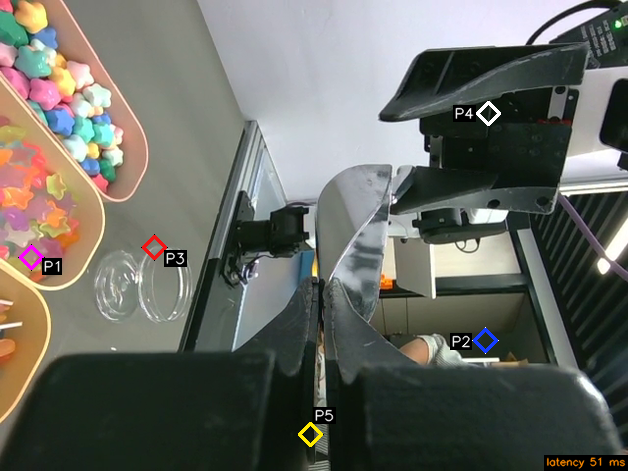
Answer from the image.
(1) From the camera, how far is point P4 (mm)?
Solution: It's about 256 millimeters away.
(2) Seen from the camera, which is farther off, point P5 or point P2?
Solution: The more distant is point P2.
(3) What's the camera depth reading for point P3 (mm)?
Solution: Approximately 482 millimeters.
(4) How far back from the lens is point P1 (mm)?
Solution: Close to 297 millimeters.
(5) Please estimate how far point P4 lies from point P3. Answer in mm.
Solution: ~404 millimeters
